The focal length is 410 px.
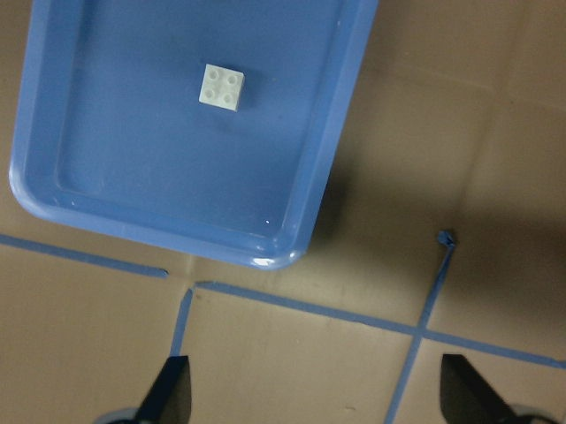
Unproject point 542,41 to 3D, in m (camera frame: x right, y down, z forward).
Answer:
(0.232, -0.156, 0.367)

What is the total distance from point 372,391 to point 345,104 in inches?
11.66

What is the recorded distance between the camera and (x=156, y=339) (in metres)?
0.415

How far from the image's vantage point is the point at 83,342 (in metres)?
0.413

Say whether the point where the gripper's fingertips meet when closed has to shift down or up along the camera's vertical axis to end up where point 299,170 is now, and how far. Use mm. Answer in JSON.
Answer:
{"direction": "up", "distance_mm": 98}

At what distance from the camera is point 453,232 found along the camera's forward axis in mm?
401

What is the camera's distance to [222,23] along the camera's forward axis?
0.358 meters

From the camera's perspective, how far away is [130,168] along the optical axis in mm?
380

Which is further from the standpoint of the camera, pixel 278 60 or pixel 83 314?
pixel 83 314

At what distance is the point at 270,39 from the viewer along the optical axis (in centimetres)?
36.1

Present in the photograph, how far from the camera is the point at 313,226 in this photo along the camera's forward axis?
0.363 metres

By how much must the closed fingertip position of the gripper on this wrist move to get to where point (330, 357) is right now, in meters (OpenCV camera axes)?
(0.034, 0.091, 0.263)

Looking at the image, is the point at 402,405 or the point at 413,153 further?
the point at 402,405

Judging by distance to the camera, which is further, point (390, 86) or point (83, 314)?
point (83, 314)

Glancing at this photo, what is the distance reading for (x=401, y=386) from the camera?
0.432m

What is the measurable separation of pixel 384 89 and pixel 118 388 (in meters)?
0.398

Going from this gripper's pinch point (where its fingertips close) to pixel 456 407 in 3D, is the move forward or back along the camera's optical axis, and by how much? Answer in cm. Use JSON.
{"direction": "back", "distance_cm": 2.9}

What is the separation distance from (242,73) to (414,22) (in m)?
0.159

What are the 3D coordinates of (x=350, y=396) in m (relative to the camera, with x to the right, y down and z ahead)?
(0.069, 0.193, 0.432)

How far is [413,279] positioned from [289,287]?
0.124 meters

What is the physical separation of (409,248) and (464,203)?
0.222ft

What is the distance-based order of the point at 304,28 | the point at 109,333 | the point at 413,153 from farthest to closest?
1. the point at 109,333
2. the point at 413,153
3. the point at 304,28

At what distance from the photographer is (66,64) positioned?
1.168 ft

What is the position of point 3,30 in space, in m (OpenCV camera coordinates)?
(-0.246, -0.161, 0.356)

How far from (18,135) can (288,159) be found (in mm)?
231

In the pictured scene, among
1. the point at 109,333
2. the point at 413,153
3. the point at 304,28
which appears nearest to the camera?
the point at 304,28

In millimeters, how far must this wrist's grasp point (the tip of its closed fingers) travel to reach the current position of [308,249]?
241
